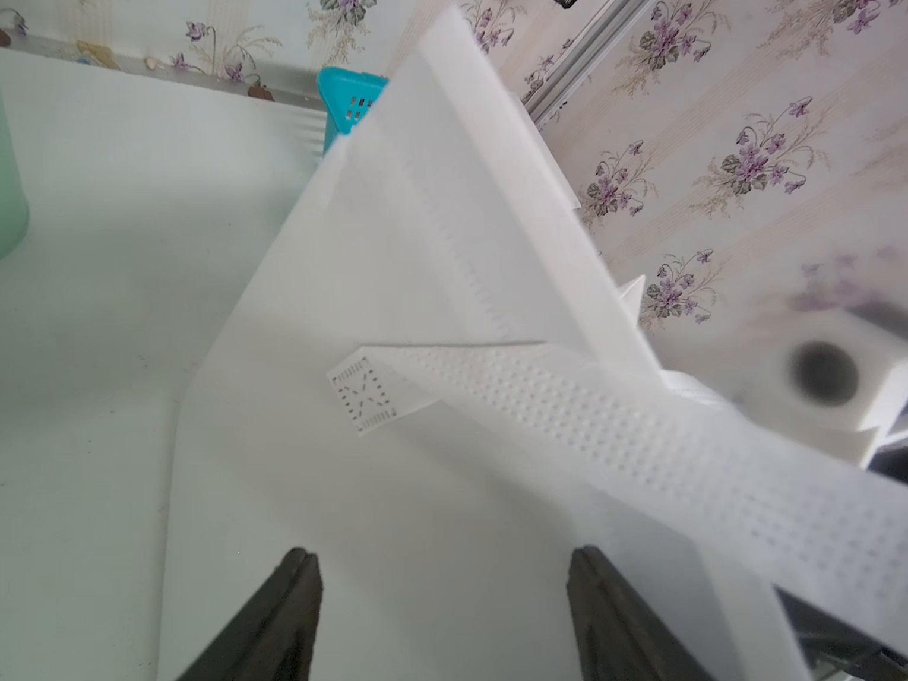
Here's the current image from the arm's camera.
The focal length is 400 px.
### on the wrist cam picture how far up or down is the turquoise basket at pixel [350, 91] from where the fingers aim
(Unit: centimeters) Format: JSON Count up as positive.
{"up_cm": 11.6}

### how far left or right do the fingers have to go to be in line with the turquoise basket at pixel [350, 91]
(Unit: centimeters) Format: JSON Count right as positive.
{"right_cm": -9.7}

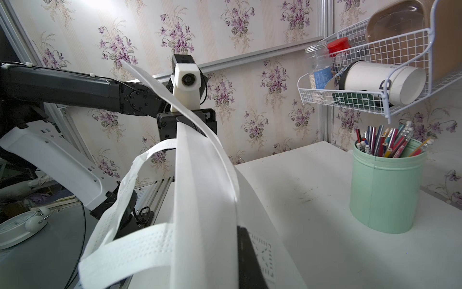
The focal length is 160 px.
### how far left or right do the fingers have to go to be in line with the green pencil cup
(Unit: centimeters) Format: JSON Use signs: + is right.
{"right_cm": 27.2}

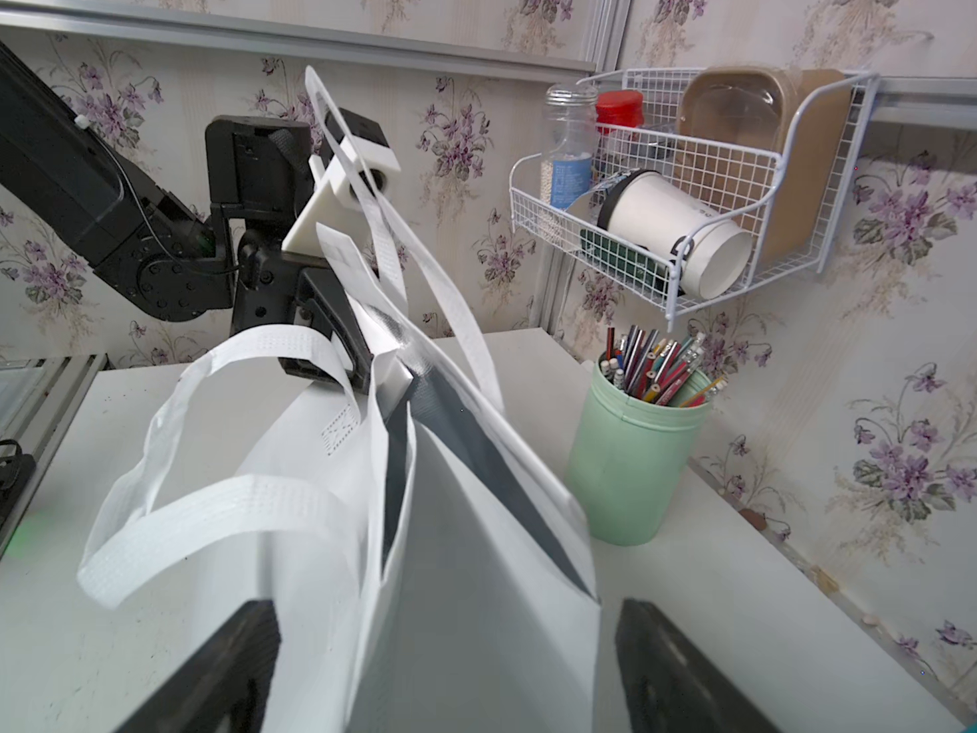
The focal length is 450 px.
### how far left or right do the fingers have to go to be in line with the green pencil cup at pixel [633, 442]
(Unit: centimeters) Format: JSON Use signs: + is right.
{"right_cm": 16.5}

